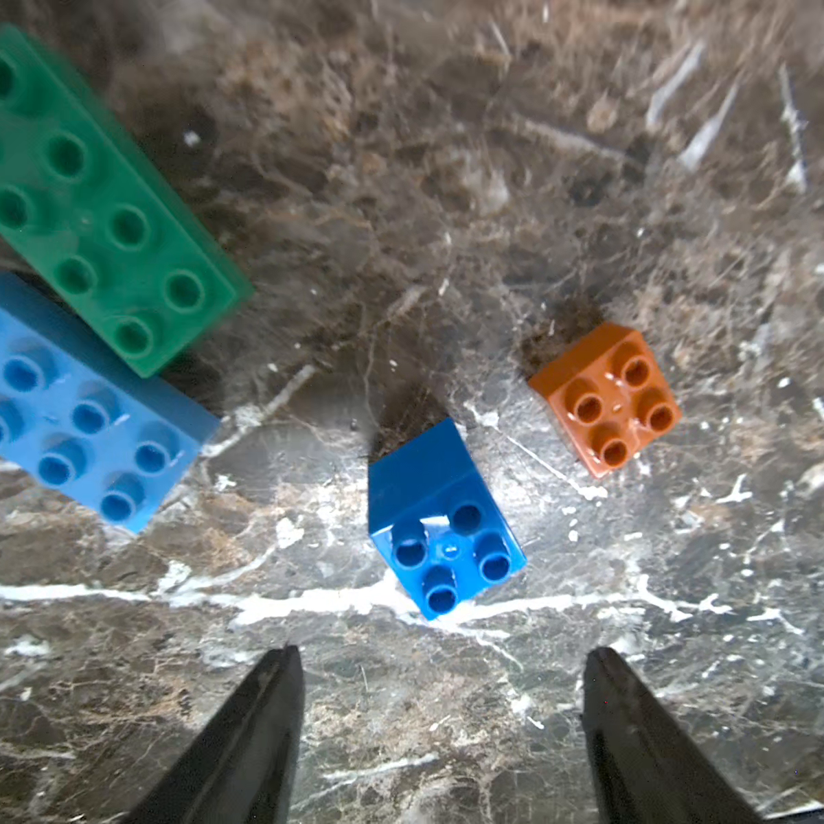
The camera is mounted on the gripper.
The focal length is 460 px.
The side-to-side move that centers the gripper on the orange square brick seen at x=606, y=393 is 0.05 m to the right.
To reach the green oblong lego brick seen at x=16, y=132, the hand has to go left.
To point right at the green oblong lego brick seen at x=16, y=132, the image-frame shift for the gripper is up.
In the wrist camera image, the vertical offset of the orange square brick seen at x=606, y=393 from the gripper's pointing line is 0.03 m up.
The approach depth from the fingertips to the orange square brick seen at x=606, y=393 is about 0.06 m.
